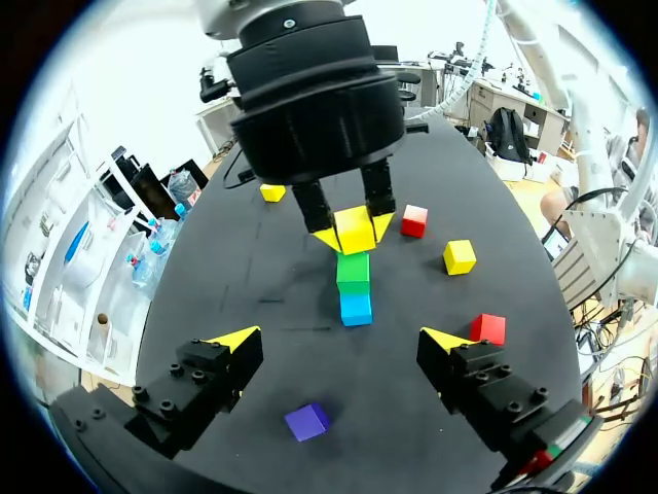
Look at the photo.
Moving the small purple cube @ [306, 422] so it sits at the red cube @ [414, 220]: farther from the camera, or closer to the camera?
Farther.

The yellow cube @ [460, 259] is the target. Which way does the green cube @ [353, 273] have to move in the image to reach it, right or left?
Right.

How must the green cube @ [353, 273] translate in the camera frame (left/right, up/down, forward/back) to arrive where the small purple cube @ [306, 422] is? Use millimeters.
41 mm left, 132 mm down, 50 mm back.

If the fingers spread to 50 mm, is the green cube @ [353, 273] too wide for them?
No.

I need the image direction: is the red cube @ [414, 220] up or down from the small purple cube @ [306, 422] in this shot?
Up.

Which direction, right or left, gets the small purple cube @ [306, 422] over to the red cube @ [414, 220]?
Right.

